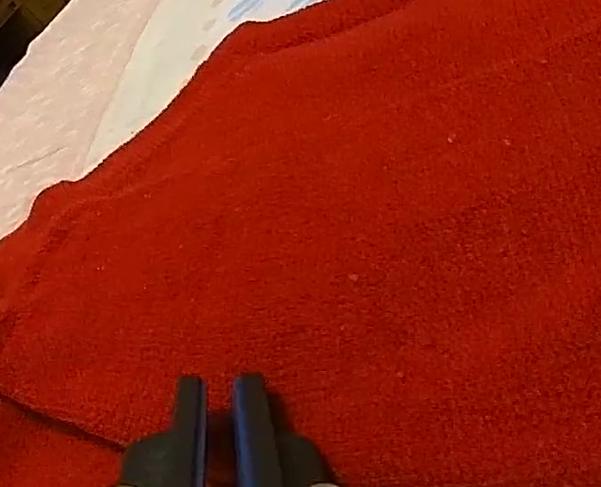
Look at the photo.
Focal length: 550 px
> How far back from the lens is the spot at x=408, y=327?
11.9cm, roughly.
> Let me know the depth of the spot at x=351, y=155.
Close to 15.7cm.
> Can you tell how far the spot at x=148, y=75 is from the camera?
I'd say 30.2cm.
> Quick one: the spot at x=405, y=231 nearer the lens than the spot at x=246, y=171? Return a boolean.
True
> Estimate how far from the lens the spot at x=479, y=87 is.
Looks like 15.0cm.
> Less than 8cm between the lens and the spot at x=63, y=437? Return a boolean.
False
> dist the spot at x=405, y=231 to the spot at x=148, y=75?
Around 22.5cm.
